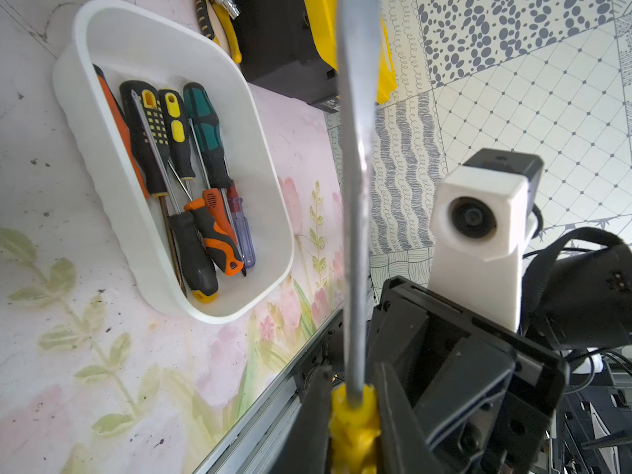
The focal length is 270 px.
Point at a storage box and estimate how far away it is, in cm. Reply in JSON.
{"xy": [126, 40], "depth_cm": 22.1}
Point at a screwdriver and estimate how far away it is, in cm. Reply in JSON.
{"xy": [171, 104], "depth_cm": 26.0}
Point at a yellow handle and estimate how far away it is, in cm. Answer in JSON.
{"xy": [227, 22], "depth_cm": 36.9}
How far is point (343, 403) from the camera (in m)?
0.072
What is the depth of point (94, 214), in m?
0.211
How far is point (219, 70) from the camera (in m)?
0.289
